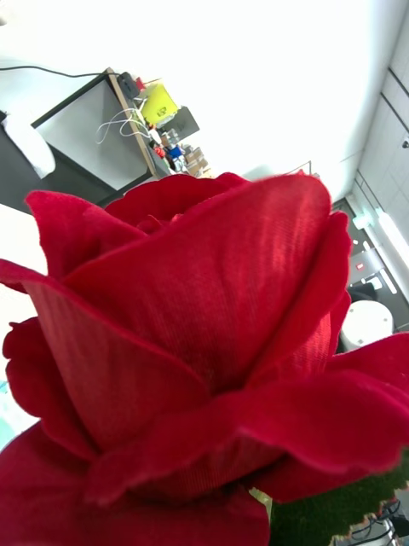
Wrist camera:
How much deeper does the surface at (234, 127) sit in the image than the surface at (77, 78)? In feet, please.
Answer:
3.2
distance the surface at (315, 161) and the surface at (313, 24)
In feet, please.
Answer:
6.3
The surface at (165, 68) is how far from the camera? In feet, please.
Answer:
6.8
